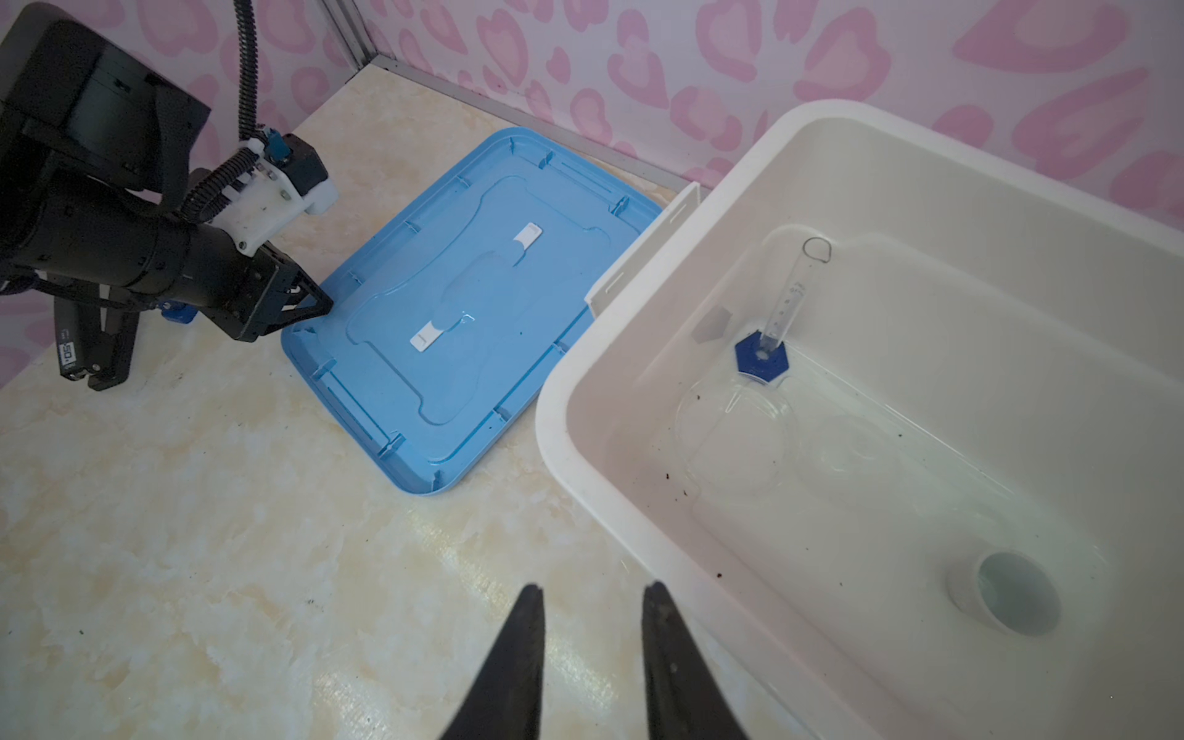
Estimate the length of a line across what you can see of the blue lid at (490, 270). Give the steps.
Actual span ~ 34.1 cm
Endpoints: (347, 430), (589, 162)
Apparent span = sqrt((589 - 347)**2 + (430 - 162)**2) = 361 px
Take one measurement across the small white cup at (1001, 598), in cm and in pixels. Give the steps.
Actual span ~ 4.4 cm
Endpoints: (988, 625), (1023, 556)
Apparent span = sqrt((1023 - 988)**2 + (625 - 556)**2) = 77 px
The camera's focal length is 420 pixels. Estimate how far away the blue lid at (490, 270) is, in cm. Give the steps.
Distance from the camera = focal length * actual span / apparent span = 420 * 34.1 / 361 = 39.7 cm
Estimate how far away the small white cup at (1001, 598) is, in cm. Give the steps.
Distance from the camera = focal length * actual span / apparent span = 420 * 4.4 / 77 = 24.0 cm
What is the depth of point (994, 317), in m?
0.225
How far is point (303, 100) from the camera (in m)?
0.605
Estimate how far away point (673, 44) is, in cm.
36.3
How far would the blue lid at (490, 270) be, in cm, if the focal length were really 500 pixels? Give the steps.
Distance from the camera = focal length * actual span / apparent span = 500 * 34.1 / 361 = 47.2 cm
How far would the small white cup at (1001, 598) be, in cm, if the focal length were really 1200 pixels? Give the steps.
Distance from the camera = focal length * actual span / apparent span = 1200 * 4.4 / 77 = 68.6 cm
